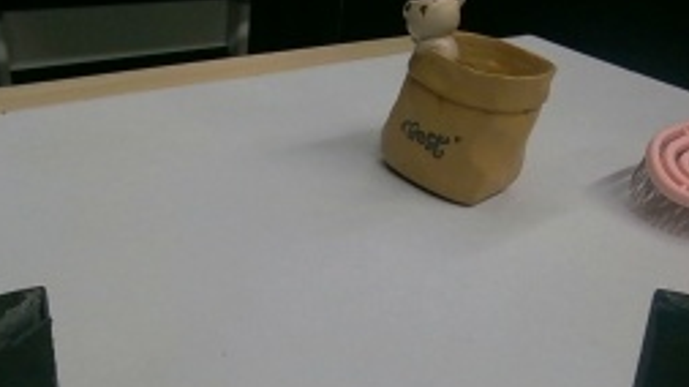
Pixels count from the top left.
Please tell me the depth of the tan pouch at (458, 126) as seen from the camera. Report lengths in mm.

roughly 319 mm

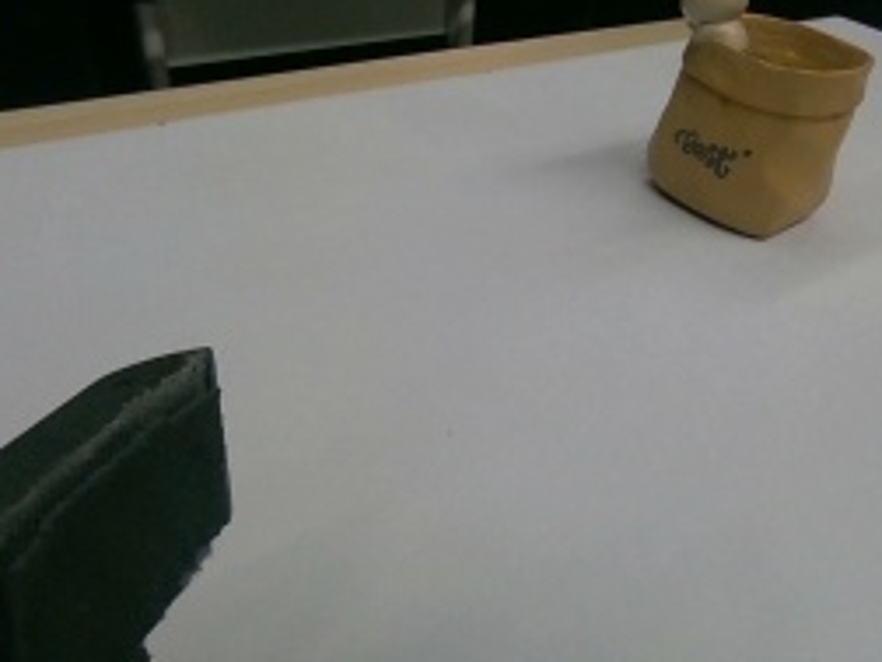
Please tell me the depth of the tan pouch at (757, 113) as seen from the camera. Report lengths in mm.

roughly 311 mm

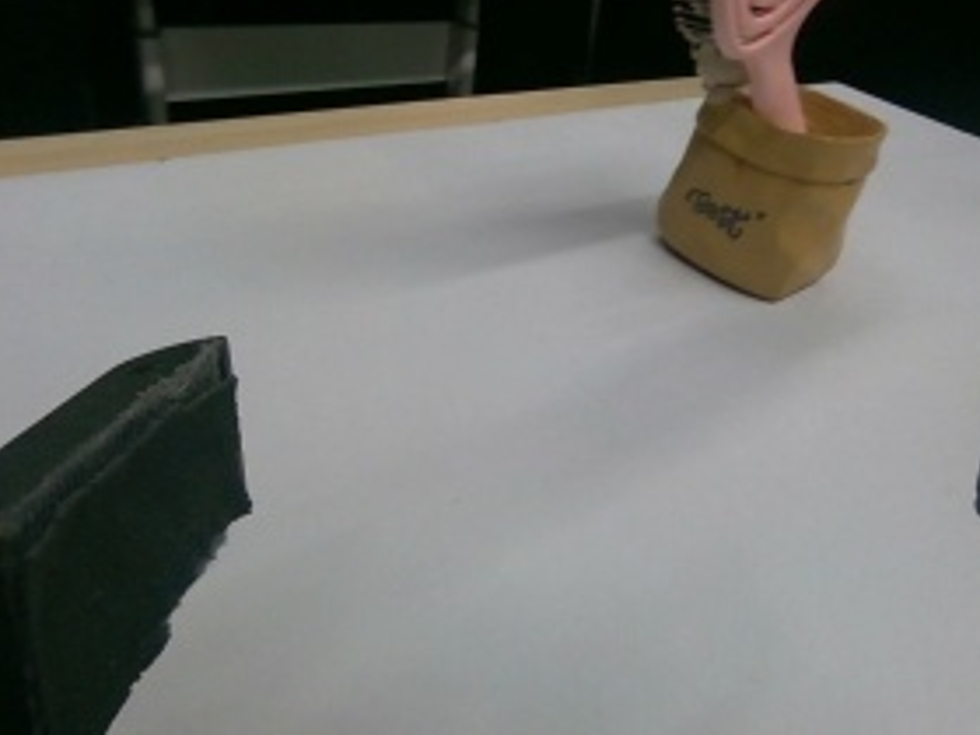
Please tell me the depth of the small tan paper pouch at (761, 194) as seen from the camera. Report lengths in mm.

roughly 315 mm

